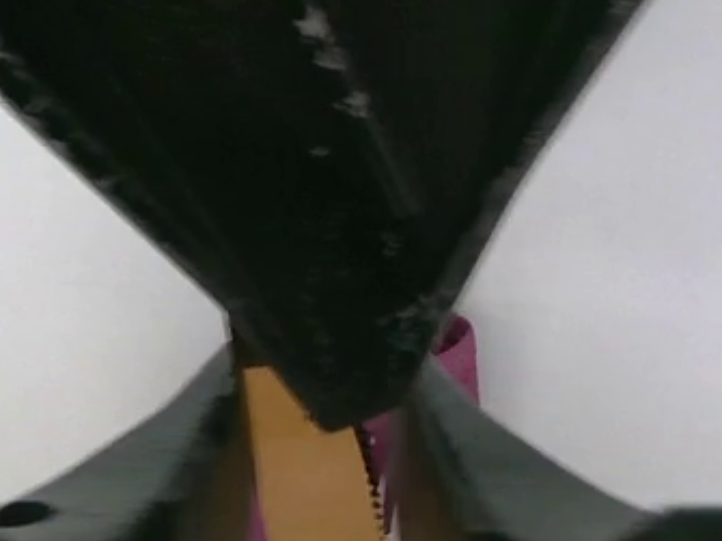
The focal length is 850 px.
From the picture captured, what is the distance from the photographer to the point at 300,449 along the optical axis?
12.9cm

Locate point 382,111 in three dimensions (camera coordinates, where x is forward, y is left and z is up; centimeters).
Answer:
(9.1, -0.2, 1.7)

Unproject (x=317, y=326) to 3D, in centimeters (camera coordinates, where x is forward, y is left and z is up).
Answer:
(10.9, 0.6, -0.7)

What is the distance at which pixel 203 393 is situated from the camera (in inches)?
4.45

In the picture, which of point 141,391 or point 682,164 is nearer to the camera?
point 141,391

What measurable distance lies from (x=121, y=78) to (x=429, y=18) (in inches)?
1.24

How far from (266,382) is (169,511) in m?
0.06

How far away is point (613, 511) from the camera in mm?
78

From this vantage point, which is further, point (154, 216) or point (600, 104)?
point (600, 104)

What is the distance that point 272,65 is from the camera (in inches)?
3.32

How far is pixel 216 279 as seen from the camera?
10.0 centimetres

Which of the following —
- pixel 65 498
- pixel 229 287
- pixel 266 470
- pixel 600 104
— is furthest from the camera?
pixel 600 104

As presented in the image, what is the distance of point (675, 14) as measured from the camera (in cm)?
28.6

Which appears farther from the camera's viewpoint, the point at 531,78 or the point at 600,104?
the point at 600,104

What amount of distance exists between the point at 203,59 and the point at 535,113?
0.04m

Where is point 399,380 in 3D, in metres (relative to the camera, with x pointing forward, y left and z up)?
(0.120, -0.005, -0.016)

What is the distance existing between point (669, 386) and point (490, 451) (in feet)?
0.75

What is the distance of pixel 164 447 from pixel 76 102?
0.04 m

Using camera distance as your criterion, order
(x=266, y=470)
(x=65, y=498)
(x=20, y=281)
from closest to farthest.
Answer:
(x=65, y=498) → (x=266, y=470) → (x=20, y=281)

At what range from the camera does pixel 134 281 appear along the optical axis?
0.25 metres

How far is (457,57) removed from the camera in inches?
3.53

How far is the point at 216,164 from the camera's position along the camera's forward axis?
9.1 centimetres
